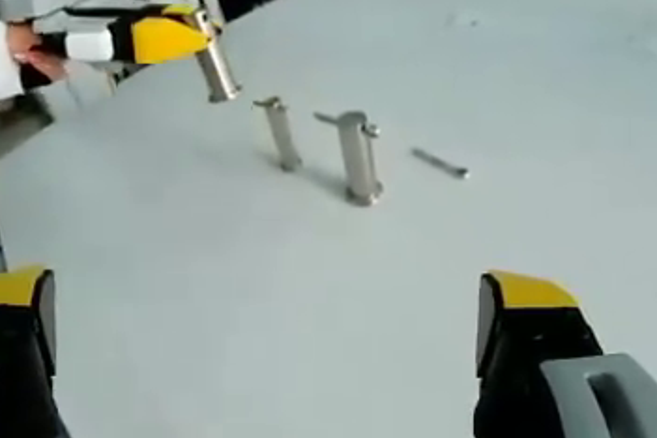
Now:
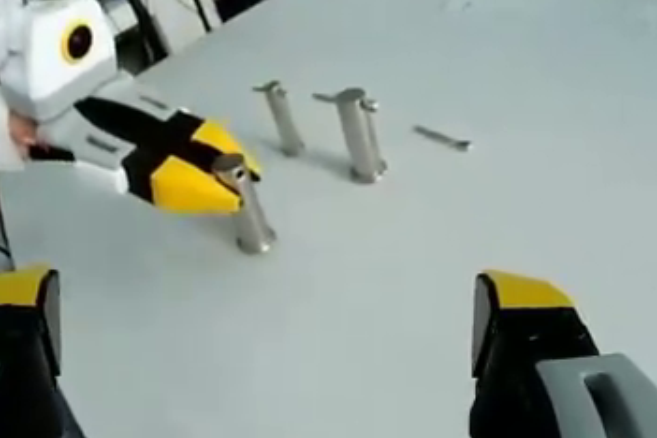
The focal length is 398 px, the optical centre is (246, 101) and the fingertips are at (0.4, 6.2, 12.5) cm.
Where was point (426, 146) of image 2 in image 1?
[423, 170]
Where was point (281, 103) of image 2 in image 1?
[281, 119]
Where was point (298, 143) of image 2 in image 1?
[295, 158]
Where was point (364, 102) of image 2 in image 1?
[365, 126]
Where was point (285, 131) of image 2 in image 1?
[283, 146]
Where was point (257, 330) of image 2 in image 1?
[250, 342]
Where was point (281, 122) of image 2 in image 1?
[280, 137]
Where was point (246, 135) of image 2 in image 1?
[243, 147]
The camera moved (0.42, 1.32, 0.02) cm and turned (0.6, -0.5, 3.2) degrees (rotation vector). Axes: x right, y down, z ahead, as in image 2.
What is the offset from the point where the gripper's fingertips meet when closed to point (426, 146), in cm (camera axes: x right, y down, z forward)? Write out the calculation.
In image 1: (423, 170)
Lens distortion: too large to triangulate
Depth ≈ 27.0 cm
Right of the camera ≈ 13.2 cm
Down from the camera ≈ 3.3 cm
Offset = (right, down, depth) − fingertips = (13.2, 3.3, 27.0) − (0.4, 6.2, 12.5) = (12.8, -2.9, 14.5) cm
Between the fingers? no
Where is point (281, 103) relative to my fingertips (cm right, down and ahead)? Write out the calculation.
In image 1: (281, 119)
Lens distortion: small
Corrected for the turn = (281, 119) rotated by (-0.6, 0.5, -3.2) degrees = (286, 121)
Disparity in y = 121 − 103 = 18 px
Pixels from centre = 121 − 101 = 20 px
Depth = (focal length × move down − pixels from centre × move ahead) ÷ disparity = (398 × 1.32 − 20 × 0.02) ÷ 18 = (525.36 − 0.4) ÷ 18 = 524.96 ÷ 18 = 29.2 cm
Right of the camera = (x − centre x) × depth ÷ focal length = (281 − 246) × 29.2 ÷ 398 = 2.6 cm
Down from the camera = (y − centre y) × depth ÷ focal length = (103 − 101) × 29.2 ÷ 398 = 0.1 cm
Offset = (right, down, depth) − fingertips = (2.6, 0.1, 29.2) − (0.4, 6.2, 12.5) = (2.2, -6.1, 16.7) cm
Between the fingers? no
